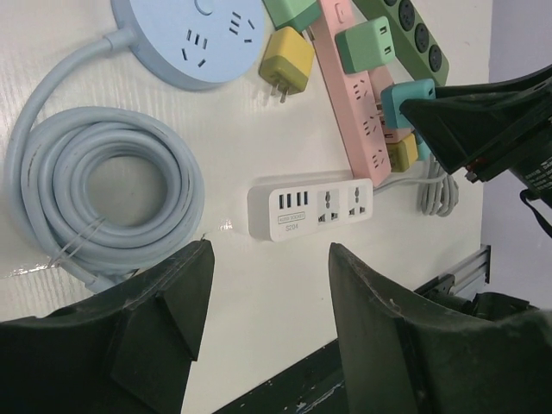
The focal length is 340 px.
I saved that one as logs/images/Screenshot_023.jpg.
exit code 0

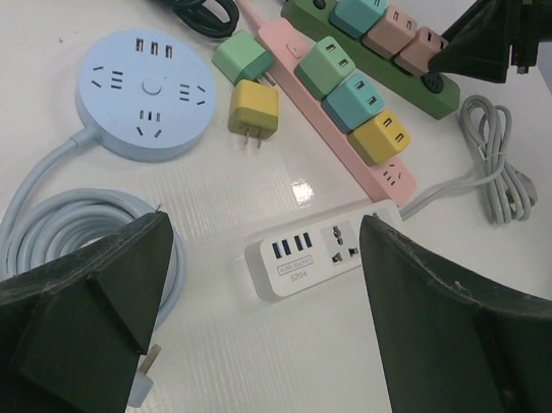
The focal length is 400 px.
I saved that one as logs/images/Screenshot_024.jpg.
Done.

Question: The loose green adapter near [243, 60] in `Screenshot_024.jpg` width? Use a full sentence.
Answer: In reality, the loose green adapter near [243, 60] in `Screenshot_024.jpg` is 4.7 cm wide.

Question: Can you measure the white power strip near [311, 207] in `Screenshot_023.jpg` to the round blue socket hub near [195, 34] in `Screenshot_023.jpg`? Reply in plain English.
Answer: Straight-line distance, the white power strip near [311, 207] in `Screenshot_023.jpg` to the round blue socket hub near [195, 34] in `Screenshot_023.jpg`: 17.6 cm.

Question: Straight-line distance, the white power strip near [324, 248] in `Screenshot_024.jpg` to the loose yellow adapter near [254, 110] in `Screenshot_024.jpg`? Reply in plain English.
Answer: Straight-line distance, the white power strip near [324, 248] in `Screenshot_024.jpg` to the loose yellow adapter near [254, 110] in `Screenshot_024.jpg`: 13.6 cm.

